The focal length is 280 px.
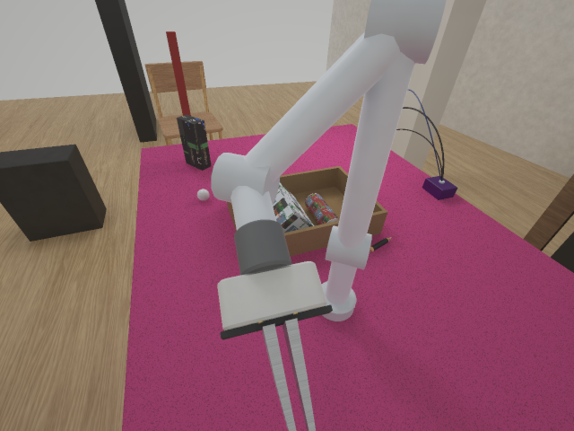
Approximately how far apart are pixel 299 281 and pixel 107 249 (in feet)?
6.069

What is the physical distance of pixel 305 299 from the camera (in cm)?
26.9

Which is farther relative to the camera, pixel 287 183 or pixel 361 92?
pixel 287 183

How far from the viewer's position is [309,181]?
35.24 inches

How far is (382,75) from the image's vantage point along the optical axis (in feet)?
0.974

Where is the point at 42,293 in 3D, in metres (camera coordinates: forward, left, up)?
(1.467, 1.300, -0.413)

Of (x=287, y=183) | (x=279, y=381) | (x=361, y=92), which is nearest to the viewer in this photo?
(x=279, y=381)

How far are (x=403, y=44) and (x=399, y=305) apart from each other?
497 mm

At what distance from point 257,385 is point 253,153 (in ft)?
1.258

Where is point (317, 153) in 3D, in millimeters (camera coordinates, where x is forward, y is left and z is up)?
(1150, -125, 260)

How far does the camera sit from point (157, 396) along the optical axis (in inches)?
17.50

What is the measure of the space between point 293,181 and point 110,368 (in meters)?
1.137

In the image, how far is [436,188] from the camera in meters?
0.902

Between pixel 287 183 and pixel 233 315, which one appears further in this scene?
pixel 287 183

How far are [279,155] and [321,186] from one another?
624 millimetres

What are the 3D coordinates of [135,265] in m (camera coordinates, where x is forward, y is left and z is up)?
(0.653, 0.358, -0.118)

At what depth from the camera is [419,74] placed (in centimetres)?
183.1

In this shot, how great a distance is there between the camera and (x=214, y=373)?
1.556ft

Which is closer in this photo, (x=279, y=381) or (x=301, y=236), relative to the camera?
(x=279, y=381)

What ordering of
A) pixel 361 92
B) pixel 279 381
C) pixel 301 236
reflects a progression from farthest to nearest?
1. pixel 301 236
2. pixel 361 92
3. pixel 279 381

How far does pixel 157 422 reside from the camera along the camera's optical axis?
16.44 inches

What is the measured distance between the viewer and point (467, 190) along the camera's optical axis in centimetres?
239.4

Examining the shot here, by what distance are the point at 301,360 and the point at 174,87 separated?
2.423 metres
